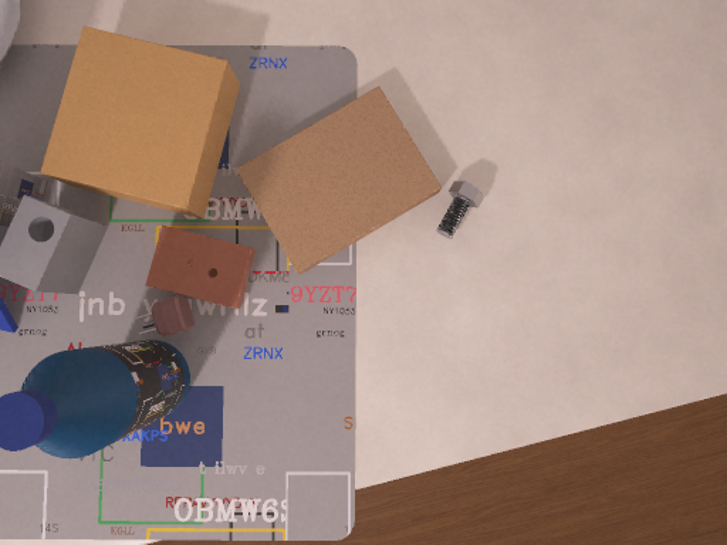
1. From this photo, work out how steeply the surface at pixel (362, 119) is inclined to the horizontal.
0°
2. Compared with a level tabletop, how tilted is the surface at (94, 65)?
0°
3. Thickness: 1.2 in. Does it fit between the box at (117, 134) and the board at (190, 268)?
no
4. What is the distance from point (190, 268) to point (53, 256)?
4.0 in
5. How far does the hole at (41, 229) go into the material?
0.7 in
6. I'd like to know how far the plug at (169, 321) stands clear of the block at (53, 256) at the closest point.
2.4 in
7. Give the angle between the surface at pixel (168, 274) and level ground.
0°
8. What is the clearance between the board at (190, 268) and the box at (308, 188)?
0.8 in
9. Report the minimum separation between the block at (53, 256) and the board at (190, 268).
2.0 in
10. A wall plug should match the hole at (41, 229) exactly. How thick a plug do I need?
0.8 in
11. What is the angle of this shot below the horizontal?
86°
